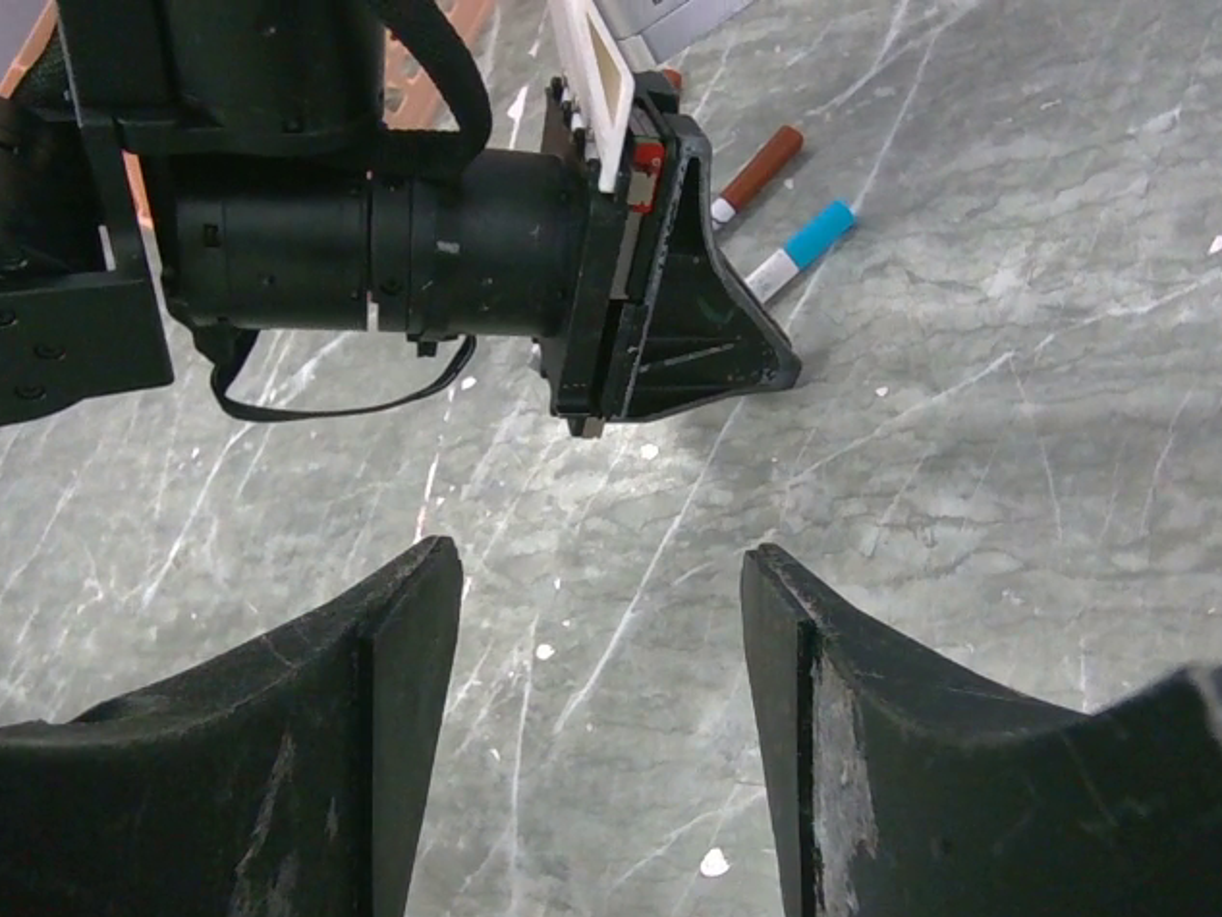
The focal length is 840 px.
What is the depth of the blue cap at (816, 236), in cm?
33.6
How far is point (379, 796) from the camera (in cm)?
10.5
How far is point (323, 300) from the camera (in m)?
0.225
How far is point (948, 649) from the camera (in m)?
0.279
